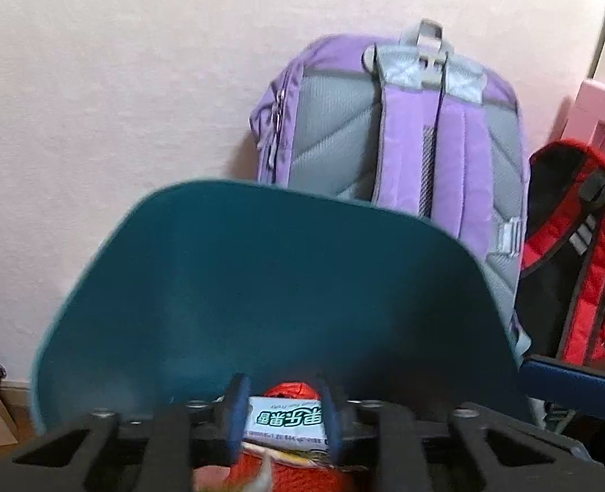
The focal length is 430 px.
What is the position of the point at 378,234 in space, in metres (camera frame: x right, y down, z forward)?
(0.054, -0.009, 0.302)

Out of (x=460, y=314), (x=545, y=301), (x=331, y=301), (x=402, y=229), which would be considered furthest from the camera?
(x=545, y=301)

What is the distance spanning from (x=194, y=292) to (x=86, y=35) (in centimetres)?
32.9

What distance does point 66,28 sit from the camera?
0.383 meters

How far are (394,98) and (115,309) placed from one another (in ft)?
1.030

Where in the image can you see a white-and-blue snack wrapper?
(286, 419)

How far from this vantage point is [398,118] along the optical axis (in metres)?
0.392

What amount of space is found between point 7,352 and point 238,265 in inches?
24.22

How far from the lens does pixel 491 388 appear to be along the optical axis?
0.682 ft

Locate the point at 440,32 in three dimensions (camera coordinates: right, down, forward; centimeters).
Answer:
(15.2, -23.6, 41.1)

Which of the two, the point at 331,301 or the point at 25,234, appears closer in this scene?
the point at 331,301

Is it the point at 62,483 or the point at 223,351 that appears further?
the point at 223,351

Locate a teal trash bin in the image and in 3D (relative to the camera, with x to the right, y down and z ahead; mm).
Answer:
(277, 290), at (-19, 35, 334)

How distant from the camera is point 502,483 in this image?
59 millimetres

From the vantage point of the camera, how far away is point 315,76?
400 millimetres

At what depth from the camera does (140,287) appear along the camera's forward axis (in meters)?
0.256

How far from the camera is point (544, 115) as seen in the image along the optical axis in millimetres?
568

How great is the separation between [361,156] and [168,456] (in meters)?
0.374

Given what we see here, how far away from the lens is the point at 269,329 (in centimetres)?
35.2
